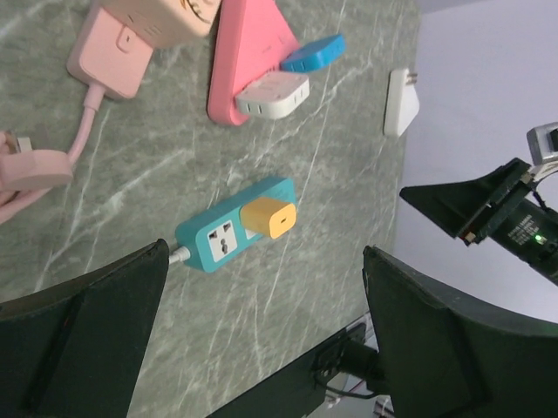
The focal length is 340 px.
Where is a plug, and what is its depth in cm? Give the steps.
Pixel: (272, 97)
Endpoints: (237, 95), (309, 95)
Size in the image = 309 - 237 = 72 px
True size ≈ 6.8 cm
Depth = focal length × true size / size in the image = 340 × 6.8 / 72 = 32.1 cm
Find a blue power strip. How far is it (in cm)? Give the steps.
Pixel: (214, 235)
Endpoints: (226, 199), (250, 244)
Size in the image = √((250 - 226)² + (244 - 199)²) = 51 px
True size ≈ 5.5 cm
Depth = focal length × true size / size in the image = 340 × 5.5 / 51 = 36.7 cm
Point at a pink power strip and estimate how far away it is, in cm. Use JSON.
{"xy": [256, 38], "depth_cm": 33.0}
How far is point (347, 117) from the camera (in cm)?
57.8
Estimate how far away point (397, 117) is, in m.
0.69
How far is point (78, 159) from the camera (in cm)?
25.8
